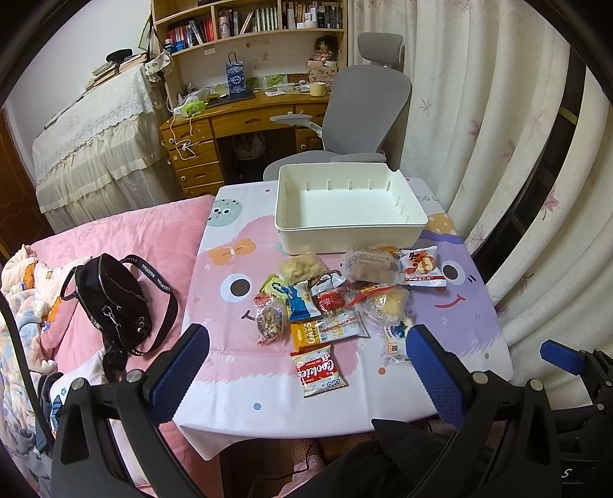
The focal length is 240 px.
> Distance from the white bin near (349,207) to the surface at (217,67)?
161.0 cm.
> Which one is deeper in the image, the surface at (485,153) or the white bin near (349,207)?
The white bin near (349,207).
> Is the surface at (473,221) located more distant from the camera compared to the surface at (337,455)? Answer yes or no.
No.
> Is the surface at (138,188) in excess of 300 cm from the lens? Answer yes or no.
No.
